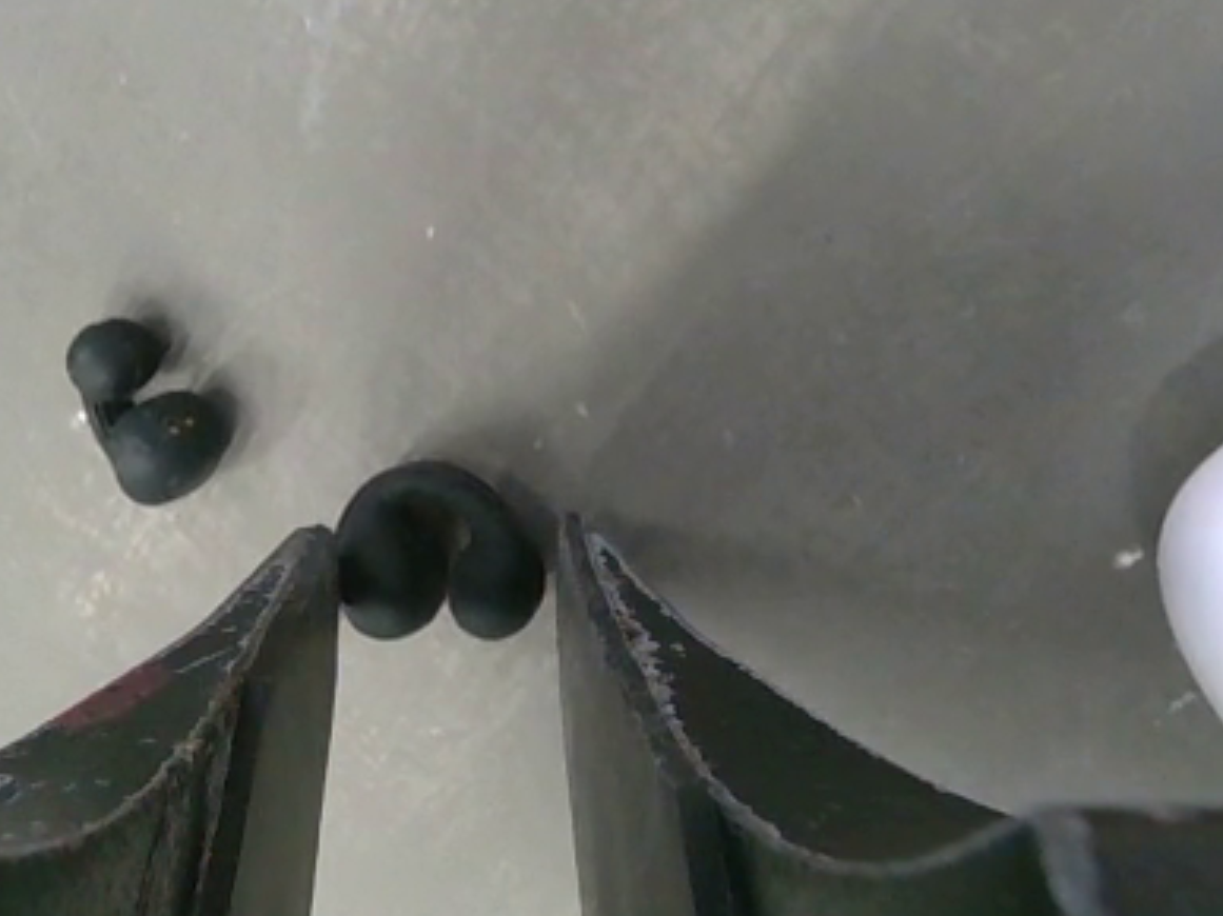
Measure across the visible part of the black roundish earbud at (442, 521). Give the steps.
Real size ~ 1.9 cm
Endpoints: (442, 462), (442, 608)
Size in pixels = 608 - 462 = 146 px
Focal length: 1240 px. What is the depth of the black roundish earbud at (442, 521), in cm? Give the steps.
Distance = focal length * real size / size in pixels = 1240 * 1.9 / 146 = 16.1 cm
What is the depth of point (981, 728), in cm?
13.3
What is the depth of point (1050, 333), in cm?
11.8
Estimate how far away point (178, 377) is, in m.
0.175
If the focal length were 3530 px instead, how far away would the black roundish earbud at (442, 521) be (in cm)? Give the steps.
Distance = focal length * real size / size in pixels = 3530 * 1.9 / 146 = 45.9 cm
